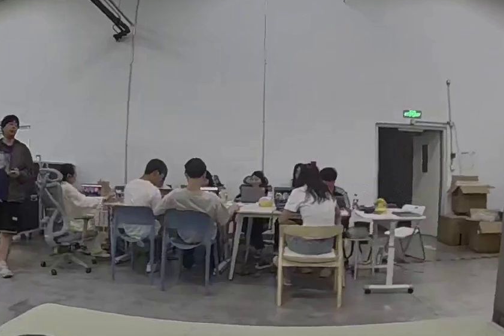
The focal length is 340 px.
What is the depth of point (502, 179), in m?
6.039
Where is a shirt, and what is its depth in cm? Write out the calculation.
Position in the image: (313, 211)
Endpoints: (287, 200), (335, 217)
Size in the image = √((335 − 287)² + (217 − 200)²) = 51 px
True size ≈ 43.5 cm
Distance = focal length × true size / size in the image = 340 × 43.5 / 51 = 290.0 cm
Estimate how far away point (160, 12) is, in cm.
611.3
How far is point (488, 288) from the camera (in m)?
2.945
